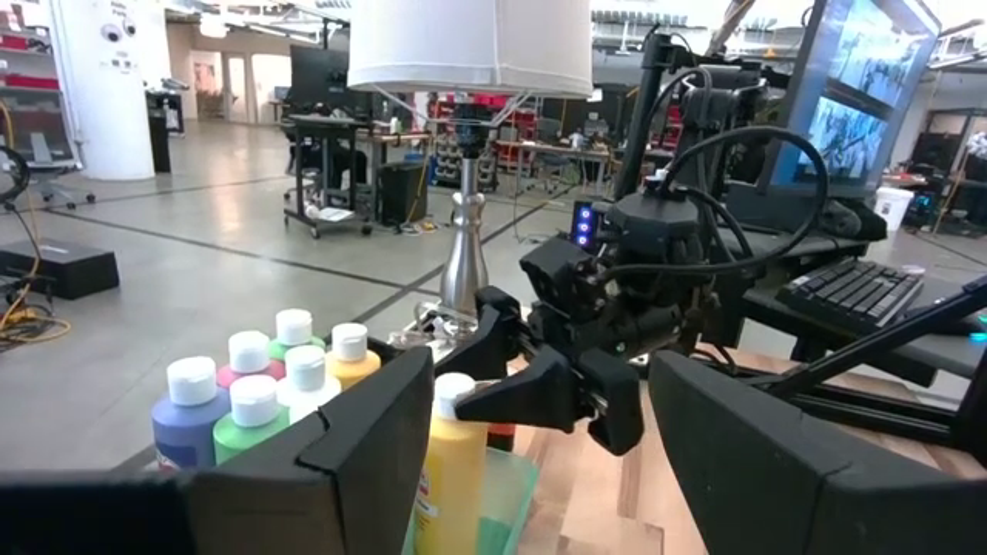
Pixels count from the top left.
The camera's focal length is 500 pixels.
Question: How big is the gap between the gripper tips and the yellow bottle seen at (451,484)?
(A) 43.1cm
(B) 71.7cm
(C) 26.0cm
Answer: (C) 26.0cm

Question: does the blue bottle seen at (187,413) fall within 40cm of gripper tips
(A) No
(B) Yes
Answer: (B) Yes

Question: Is the white cap seen at (190,370) less than 40cm away from the gripper tips or not?
(A) No
(B) Yes
Answer: (B) Yes

